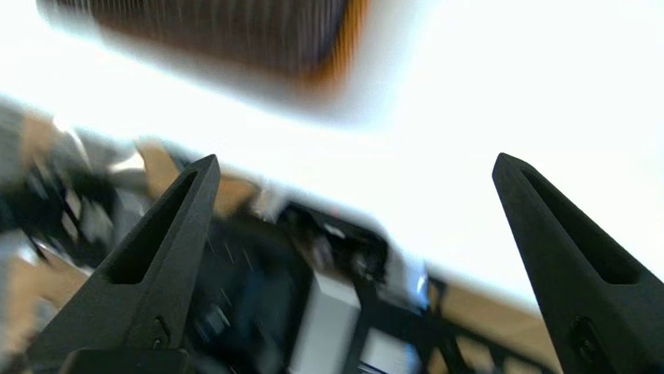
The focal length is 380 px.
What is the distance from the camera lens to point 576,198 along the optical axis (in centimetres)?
43.4

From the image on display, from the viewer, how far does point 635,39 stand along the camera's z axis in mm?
407

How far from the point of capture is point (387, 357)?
0.435 m

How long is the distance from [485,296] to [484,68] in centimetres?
26.2

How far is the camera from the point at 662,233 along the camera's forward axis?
43.2 cm

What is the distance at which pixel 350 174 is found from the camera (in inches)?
17.78

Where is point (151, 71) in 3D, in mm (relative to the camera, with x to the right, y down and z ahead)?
(-229, -148, 449)

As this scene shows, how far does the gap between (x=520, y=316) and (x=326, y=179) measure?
284mm

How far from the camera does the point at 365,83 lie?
436 millimetres

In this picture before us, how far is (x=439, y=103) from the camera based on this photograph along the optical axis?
1.421 ft

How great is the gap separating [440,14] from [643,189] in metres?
0.290

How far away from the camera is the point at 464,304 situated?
0.460 meters

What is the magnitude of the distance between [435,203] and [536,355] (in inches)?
8.33

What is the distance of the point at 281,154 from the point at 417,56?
0.628ft

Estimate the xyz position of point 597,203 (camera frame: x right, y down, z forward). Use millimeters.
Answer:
(294, 18, 433)

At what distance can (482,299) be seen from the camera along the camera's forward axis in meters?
0.459

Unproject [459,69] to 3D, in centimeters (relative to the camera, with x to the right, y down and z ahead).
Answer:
(13.9, -12.9, 42.5)

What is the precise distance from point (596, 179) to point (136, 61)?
561mm
